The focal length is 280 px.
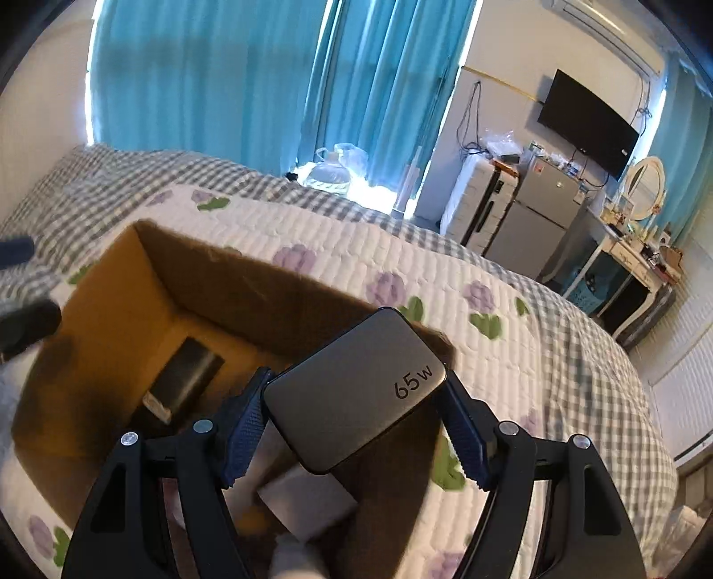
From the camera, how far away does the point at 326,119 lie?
1.706 m

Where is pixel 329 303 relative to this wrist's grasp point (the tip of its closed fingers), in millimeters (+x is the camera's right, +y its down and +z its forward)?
(-15, -35, 15)

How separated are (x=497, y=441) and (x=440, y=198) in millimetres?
1971

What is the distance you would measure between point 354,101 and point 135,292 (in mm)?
1999

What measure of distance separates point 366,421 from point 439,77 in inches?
79.57

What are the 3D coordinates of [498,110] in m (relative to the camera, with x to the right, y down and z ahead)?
(0.893, -1.182, 1.244)

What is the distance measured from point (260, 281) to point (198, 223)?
0.705 feet

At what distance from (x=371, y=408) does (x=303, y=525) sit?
0.398 feet

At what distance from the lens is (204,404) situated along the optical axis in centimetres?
18.0

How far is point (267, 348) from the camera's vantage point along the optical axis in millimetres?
217

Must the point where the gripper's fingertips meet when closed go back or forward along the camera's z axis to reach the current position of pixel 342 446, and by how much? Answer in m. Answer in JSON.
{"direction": "back", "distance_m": 0.042}

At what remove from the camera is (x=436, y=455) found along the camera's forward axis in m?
0.101

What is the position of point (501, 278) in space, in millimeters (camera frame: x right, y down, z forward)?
(197, -29, 337)

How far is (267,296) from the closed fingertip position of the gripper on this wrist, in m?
0.070

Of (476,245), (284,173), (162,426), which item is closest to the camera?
(162,426)

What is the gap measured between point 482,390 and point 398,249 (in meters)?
0.180

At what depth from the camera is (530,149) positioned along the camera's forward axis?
1.188 m

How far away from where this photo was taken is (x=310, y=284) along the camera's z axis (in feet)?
0.458

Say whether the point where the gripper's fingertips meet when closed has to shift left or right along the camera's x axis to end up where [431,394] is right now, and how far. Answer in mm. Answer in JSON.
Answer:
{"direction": "right", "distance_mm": 28}

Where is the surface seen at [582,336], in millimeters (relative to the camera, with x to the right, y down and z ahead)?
(325, 52, 294)

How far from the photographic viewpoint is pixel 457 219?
1.449 meters

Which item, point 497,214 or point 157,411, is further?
point 497,214

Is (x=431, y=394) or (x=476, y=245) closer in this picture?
(x=431, y=394)

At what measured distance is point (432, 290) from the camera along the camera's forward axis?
0.287 metres

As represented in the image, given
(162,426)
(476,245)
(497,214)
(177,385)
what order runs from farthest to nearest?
1. (476,245)
2. (497,214)
3. (177,385)
4. (162,426)

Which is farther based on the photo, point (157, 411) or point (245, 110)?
point (245, 110)

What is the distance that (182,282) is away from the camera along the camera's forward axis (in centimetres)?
17.3
